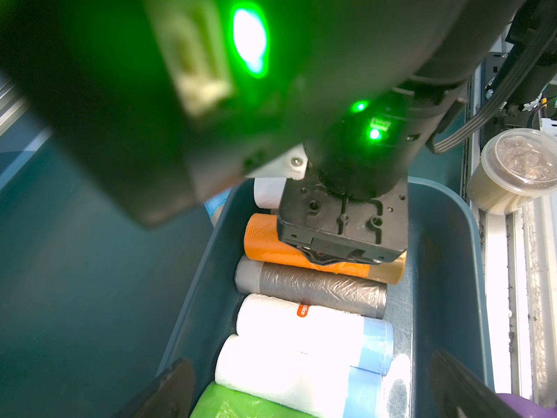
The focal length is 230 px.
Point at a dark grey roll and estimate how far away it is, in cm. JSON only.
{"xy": [343, 292], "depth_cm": 22.6}
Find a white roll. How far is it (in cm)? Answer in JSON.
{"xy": [289, 378], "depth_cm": 20.0}
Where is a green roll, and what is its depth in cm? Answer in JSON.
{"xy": [222, 402], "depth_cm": 19.9}
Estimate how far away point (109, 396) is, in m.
0.246
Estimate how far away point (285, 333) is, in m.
0.215
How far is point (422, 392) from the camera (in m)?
0.221
